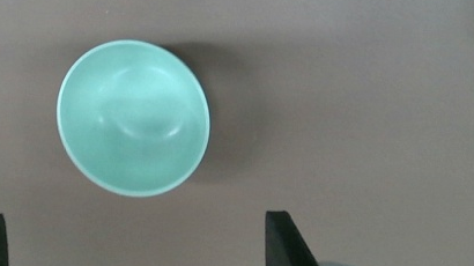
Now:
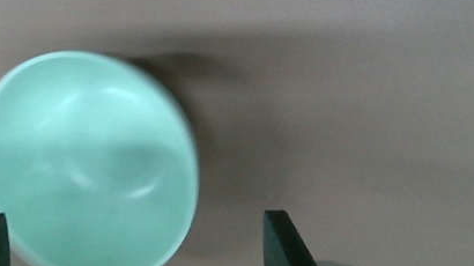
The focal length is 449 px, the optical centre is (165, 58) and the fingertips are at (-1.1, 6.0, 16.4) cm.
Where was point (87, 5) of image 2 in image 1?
[128, 9]
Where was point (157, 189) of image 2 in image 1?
[178, 136]
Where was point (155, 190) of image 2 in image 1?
[176, 136]
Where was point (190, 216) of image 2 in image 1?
[201, 154]
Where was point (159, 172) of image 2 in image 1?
[180, 125]
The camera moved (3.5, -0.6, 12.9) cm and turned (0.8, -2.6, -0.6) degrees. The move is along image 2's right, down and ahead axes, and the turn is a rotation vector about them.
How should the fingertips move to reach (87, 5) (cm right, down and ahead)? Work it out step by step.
In image 1: (128, 9)
Lens distortion: small
Corrected for the turn = (128, 9) rotated by (-0.8, 2.6, 0.6) degrees = (149, 15)
Shift in x = 149 - 87 = 62 px
Pixels from centre = 149 - 165 = -16 px
Depth = (focal length * move right - pixels from centre * move ahead) / shift = (449 * 3.5 - (-16) * 12.9) / 62 = (1571.5 - (-206.4)) / 62 = 1777.9 / 62 = 28.7 cm
Right of the camera = (x - centre x) * depth / focal length = (87 - 165) * 28.7 / 449 = -5.0 cm
Down from the camera = (y - centre y) * depth / focal length = (5 - 58) * 28.7 / 449 = -3.4 cm
From the fingertips = (right, down, depth) - fingertips = (-5.0, -3.4, 28.7) - (-1.1, 6.0, 16.4) = (-3.9, -9.4, 12.3) cm
Would the fingertips close on that exact spot? no
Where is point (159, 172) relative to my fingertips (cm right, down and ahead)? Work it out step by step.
In image 1: (180, 125)
Lens distortion: small
Corrected for the turn = (180, 125) rotated by (-0.8, 2.6, 0.6) degrees = (200, 132)
Shift in x = 200 - 159 = 41 px
Pixels from centre = 200 - 165 = 35 px
Depth = (focal length * move right - pixels from centre * move ahead) / shift = (449 * 3.5 - 35 * 12.9) / 41 = (1571.5 - 451.5) / 41 = 1120 / 41 = 27.3 cm
Right of the camera = (x - centre x) * depth / focal length = (159 - 165) * 27.3 / 449 = -0.4 cm
Down from the camera = (y - centre y) * depth / focal length = (172 - 58) * 27.3 / 449 = 6.9 cm
From the fingertips = (right, down, depth) - fingertips = (-0.4, 6.9, 27.3) - (-1.1, 6.0, 16.4) = (0.7, 0.9, 10.9) cm
Would the fingertips close on that exact spot? no
